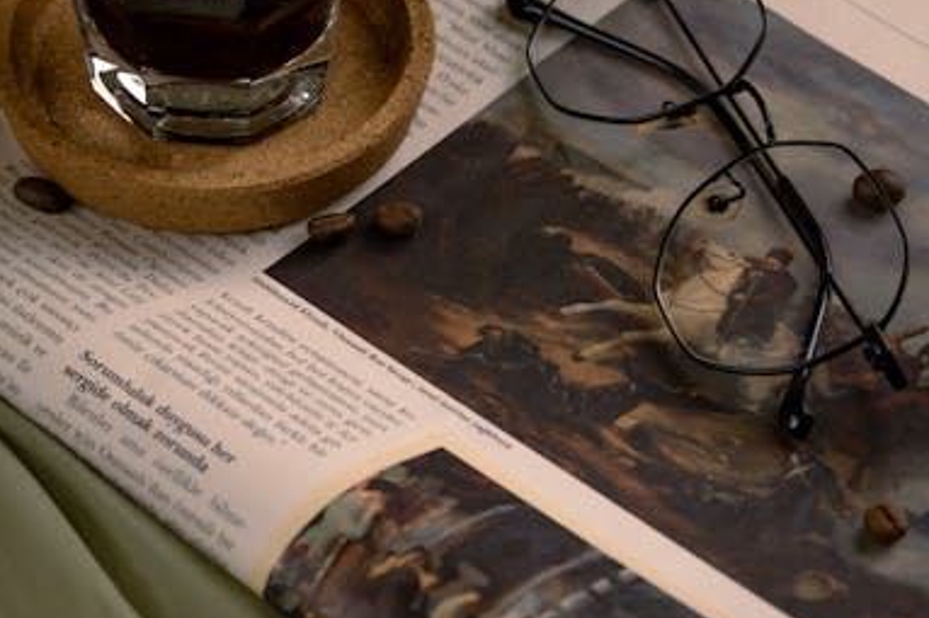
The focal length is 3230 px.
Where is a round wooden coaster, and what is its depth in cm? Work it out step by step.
Pixel: (209, 170)
Endpoints: (6, 112), (418, 98)
Size in pixels = sqrt((418 - 6)**2 + (112 - 98)**2) = 412 px
True size ~ 8.7 cm
Depth = focal length * true size / size in pixels = 3230 * 8.7 / 412 = 68.2 cm
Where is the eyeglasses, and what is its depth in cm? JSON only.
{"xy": [726, 212], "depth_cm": 68.8}
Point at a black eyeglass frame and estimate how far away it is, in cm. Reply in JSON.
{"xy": [743, 158], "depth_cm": 69.1}
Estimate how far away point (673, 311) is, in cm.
67.0
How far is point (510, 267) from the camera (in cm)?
67.6
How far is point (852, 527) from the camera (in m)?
0.64
